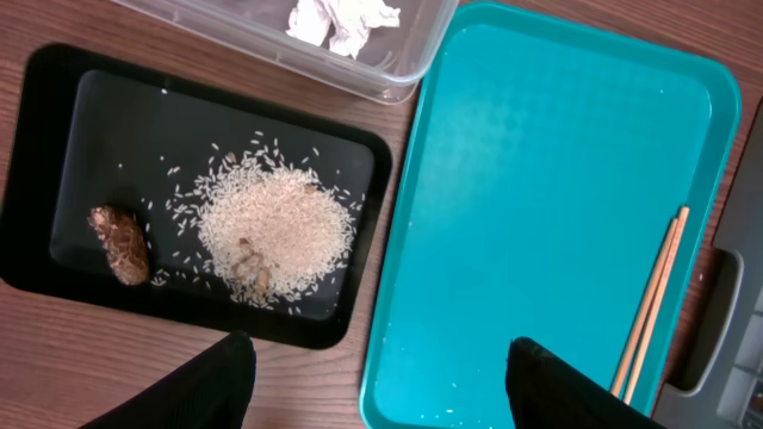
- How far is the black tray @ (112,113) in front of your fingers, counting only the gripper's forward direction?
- 24.6 cm
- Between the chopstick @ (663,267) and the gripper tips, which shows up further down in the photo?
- The gripper tips
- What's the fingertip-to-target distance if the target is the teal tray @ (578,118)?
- 34.8 cm
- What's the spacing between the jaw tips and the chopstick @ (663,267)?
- 41.4 cm
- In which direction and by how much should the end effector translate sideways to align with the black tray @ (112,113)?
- Left 22.0 cm
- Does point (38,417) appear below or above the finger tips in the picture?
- Below
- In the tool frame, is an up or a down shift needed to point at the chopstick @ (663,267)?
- Down
